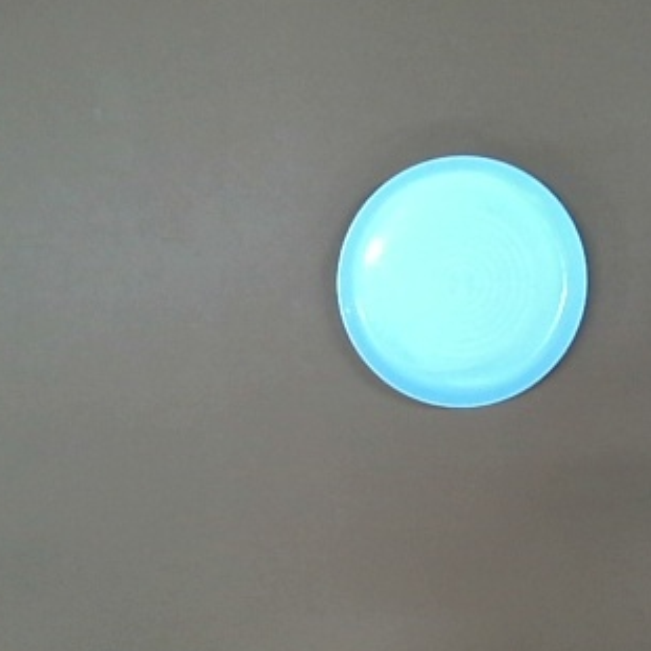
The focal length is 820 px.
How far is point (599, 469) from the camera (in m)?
0.64
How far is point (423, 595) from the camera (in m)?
0.66
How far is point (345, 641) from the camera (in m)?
0.67
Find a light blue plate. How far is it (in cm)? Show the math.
Location: (460, 267)
Endpoints: (374, 370), (551, 193)
Apparent size = √((551 - 374)² + (370 - 193)²) = 250 px
Physical size ≈ 18.6 cm
Depth = focal length · physical size / apparent size = 820 · 18.6 / 250 = 61.0 cm
